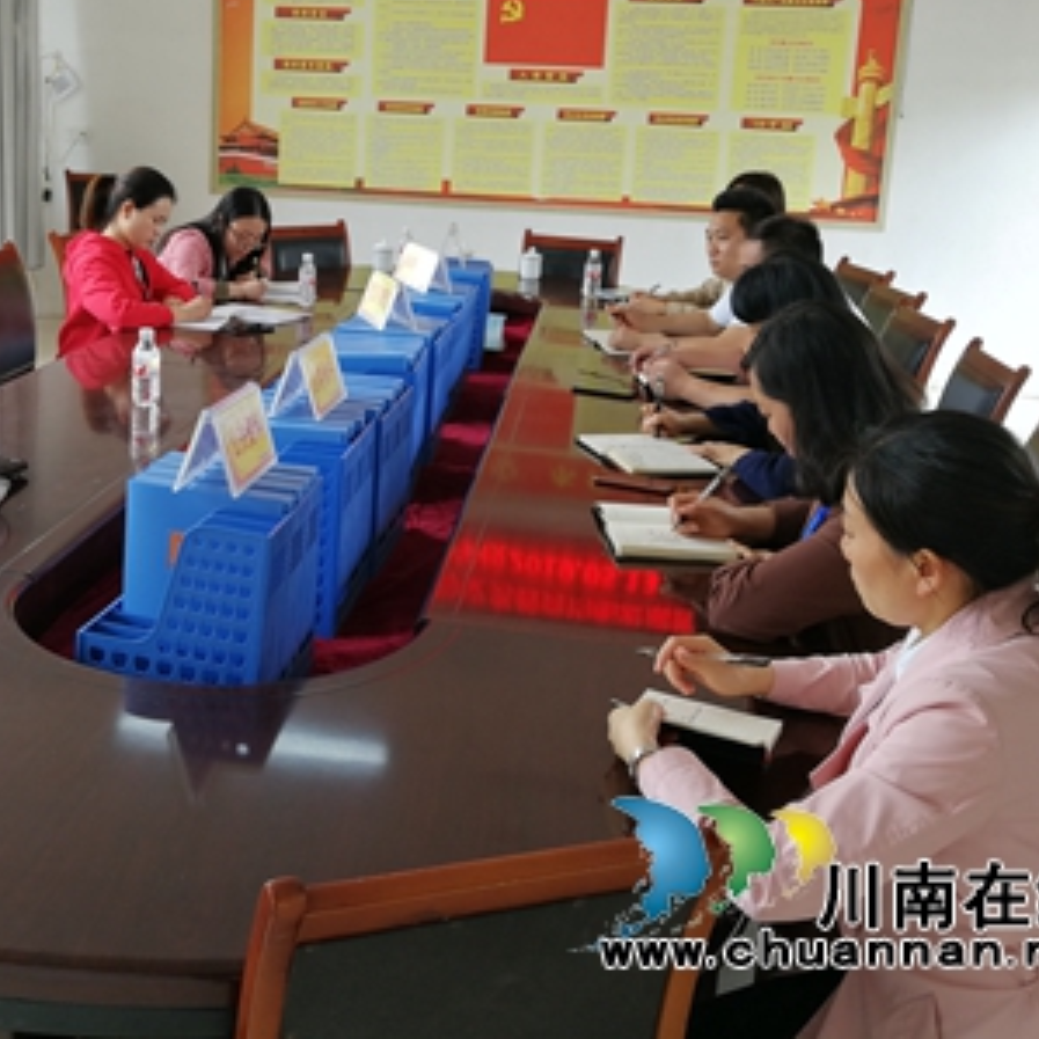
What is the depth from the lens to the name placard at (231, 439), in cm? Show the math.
Edge pixels: (238, 388), (238, 496)
True size across the view ≈ 15.3 cm
Apparent size = 496 - 388 = 108 px
Focal length ≈ 1360 px
Distance from the camera = focal length * true size / apparent size = 1360 * 15.3 / 108 = 192.7 cm
